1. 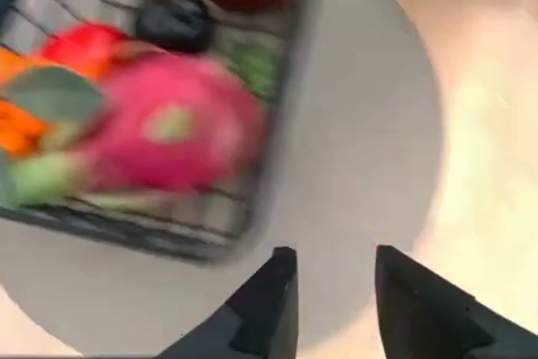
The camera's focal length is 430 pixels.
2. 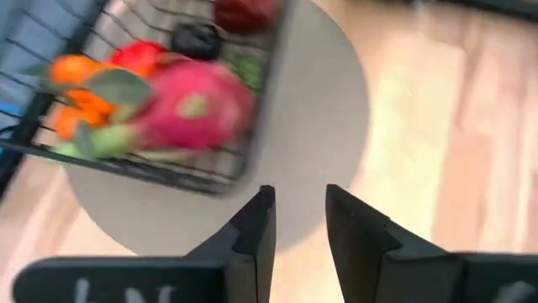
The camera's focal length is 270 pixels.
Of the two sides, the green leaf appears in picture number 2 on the left.
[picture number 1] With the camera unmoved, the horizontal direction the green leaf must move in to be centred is right.
